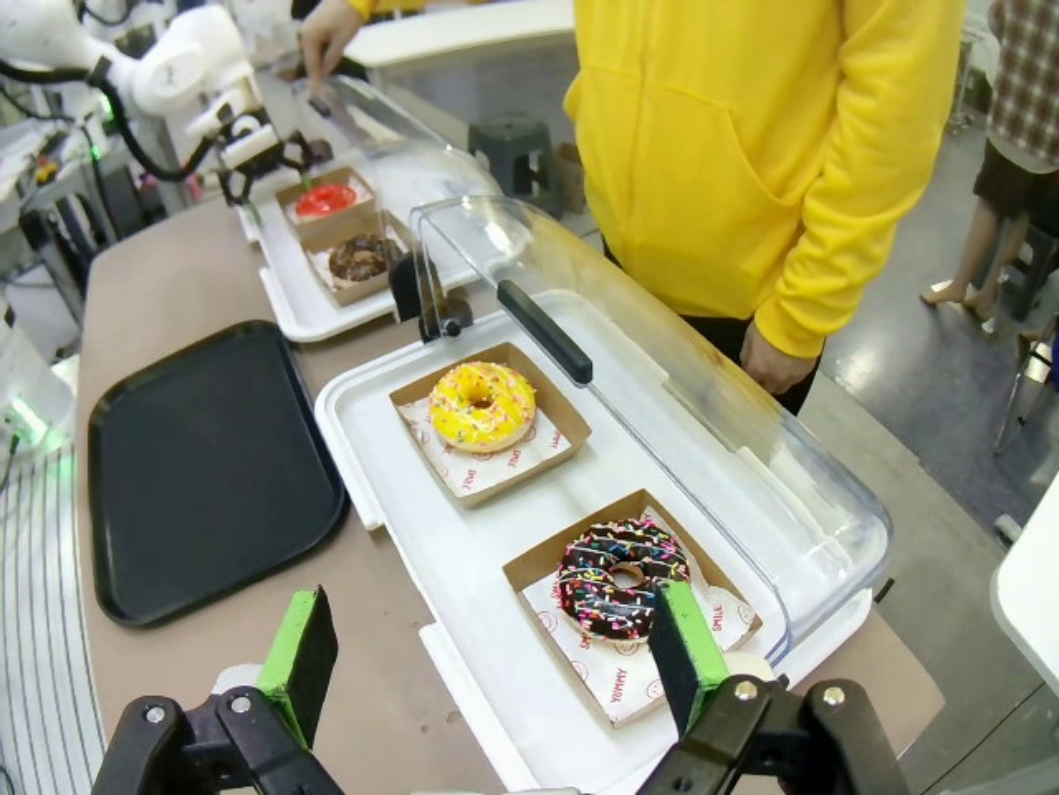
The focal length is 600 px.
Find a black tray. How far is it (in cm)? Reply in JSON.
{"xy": [215, 487], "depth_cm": 51.4}
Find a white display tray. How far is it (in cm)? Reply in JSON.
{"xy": [454, 547], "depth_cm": 46.2}
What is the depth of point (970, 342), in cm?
186.3
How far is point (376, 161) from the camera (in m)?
0.573
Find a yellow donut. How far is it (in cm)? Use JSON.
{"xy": [483, 406], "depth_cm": 53.1}
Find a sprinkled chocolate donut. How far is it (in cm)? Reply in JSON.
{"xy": [634, 547], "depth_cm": 41.0}
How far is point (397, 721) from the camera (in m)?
0.373
